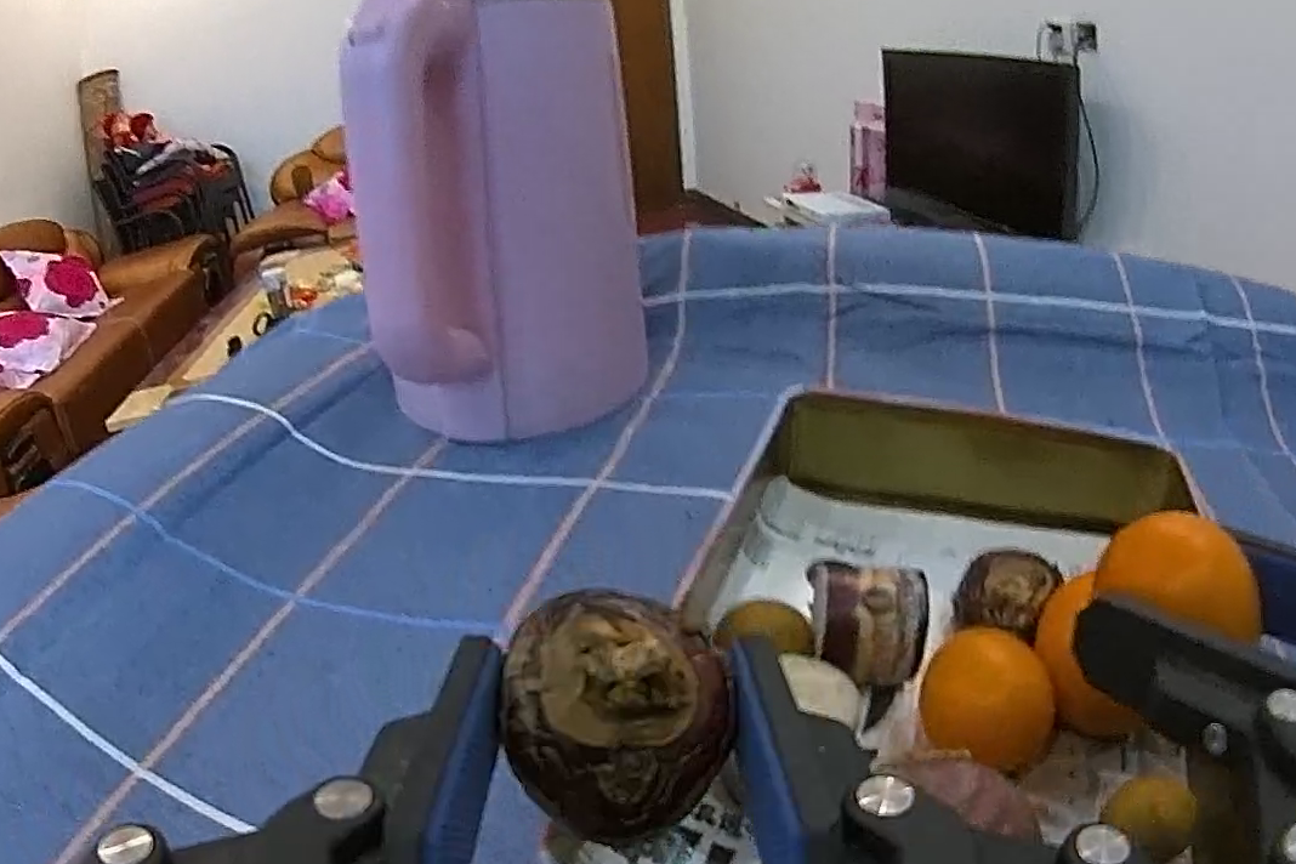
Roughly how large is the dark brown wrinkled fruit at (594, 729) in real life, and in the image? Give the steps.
Actual size ≈ 3.4 cm
Endpoints: (530, 796), (688, 631)
Size in the image = √((688 − 530)² + (796 − 631)²) = 228 px
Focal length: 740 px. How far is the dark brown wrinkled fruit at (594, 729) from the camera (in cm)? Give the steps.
Distance = focal length × actual size / size in the image = 740 × 3.4 / 228 = 11.0 cm
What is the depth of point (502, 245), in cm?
30.3
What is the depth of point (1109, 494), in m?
0.225
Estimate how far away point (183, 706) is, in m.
0.202
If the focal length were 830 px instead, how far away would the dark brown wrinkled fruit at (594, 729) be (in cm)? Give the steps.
Distance = focal length × actual size / size in the image = 830 × 3.4 / 228 = 12.4 cm
